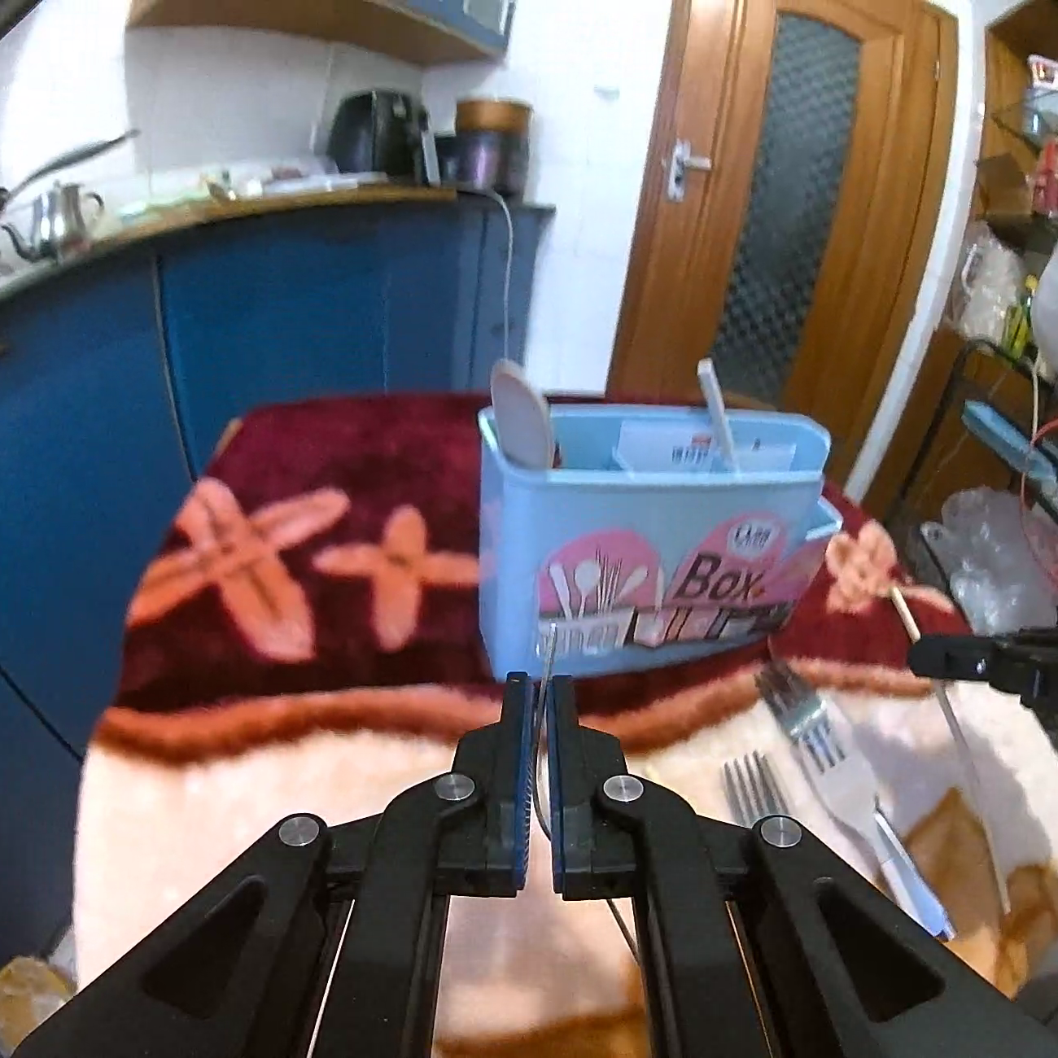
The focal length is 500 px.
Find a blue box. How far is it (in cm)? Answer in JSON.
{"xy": [638, 567], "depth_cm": 20.1}
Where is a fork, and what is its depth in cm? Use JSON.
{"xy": [815, 725], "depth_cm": 21.3}
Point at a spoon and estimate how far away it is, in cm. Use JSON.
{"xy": [588, 570], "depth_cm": 19.8}
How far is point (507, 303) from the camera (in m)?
1.322
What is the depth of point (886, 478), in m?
1.189
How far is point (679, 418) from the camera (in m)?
0.237
